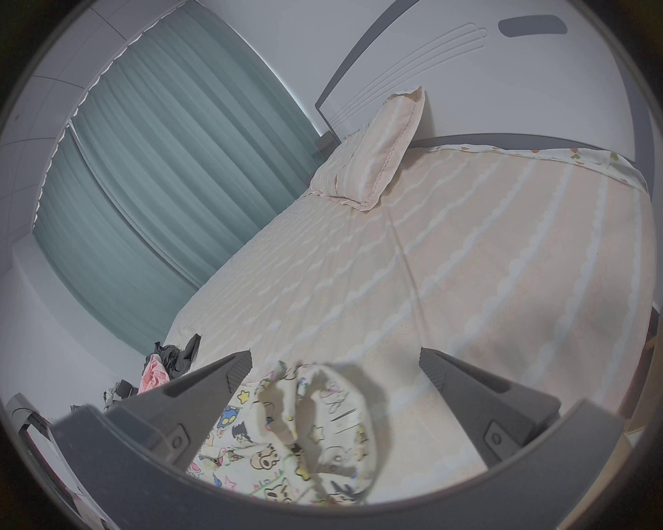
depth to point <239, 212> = 138 cm.
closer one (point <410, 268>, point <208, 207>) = Point <410, 268>.
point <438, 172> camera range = 37 cm.
